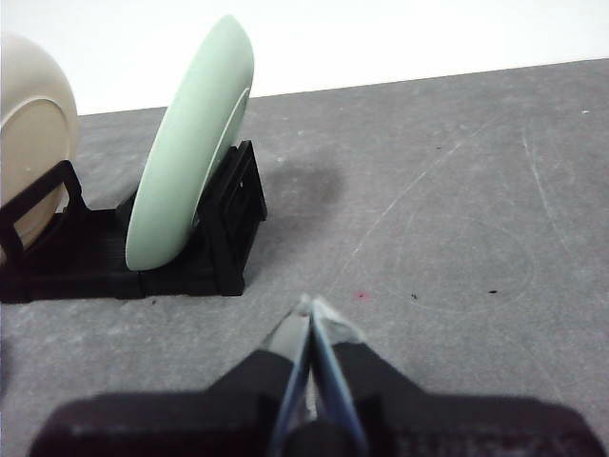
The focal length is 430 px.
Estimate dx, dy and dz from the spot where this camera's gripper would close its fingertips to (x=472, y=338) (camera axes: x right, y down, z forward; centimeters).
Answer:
(9.8, 4.2, 13.0)

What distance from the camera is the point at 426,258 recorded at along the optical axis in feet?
1.088

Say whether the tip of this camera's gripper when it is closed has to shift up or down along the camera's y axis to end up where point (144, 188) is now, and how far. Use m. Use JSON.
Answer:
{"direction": "up", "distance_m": 0.047}

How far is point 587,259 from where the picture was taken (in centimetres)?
30.9

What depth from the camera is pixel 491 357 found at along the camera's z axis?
251 mm

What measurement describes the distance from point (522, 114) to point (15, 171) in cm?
54.3

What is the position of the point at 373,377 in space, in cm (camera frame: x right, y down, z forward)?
(1.2, 2.9, 8.4)

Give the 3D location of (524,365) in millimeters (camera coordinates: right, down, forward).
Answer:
(120, 78, 244)

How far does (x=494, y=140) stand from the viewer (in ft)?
1.606

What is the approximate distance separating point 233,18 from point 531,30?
58.0cm

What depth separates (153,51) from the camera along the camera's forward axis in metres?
0.739

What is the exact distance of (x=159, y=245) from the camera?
27.4 cm

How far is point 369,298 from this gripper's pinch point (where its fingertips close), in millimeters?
177

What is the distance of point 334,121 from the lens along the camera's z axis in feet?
1.992

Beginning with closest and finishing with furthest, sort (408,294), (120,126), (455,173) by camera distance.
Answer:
(408,294)
(455,173)
(120,126)

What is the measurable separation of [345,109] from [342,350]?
23.11 inches

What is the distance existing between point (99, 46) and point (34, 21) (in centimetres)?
11.0

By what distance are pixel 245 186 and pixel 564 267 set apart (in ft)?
0.817

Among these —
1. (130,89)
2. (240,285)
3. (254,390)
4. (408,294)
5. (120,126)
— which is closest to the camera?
(254,390)

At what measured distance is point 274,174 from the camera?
49.1cm

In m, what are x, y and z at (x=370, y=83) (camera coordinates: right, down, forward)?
(0.101, -0.248, 0.739)

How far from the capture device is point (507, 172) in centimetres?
42.3

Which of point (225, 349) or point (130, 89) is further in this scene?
point (130, 89)

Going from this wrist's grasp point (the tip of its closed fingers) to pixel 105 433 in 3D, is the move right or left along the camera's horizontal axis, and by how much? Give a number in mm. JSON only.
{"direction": "left", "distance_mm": 25}

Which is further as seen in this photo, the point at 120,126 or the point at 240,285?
the point at 120,126

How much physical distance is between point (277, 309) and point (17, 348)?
0.187m
